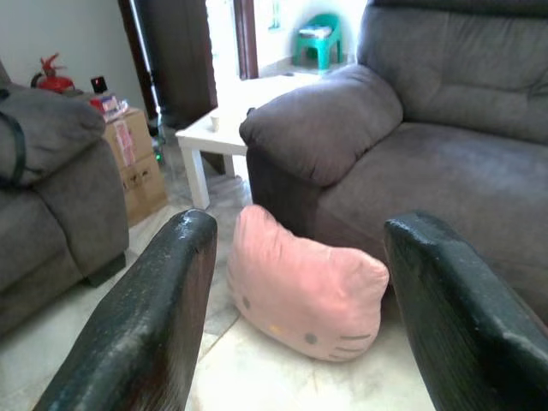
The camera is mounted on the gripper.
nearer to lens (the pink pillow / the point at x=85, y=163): the pink pillow
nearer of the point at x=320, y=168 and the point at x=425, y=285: the point at x=425, y=285
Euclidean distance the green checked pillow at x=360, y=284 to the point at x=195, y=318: green checked pillow not found
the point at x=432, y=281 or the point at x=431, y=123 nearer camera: the point at x=432, y=281
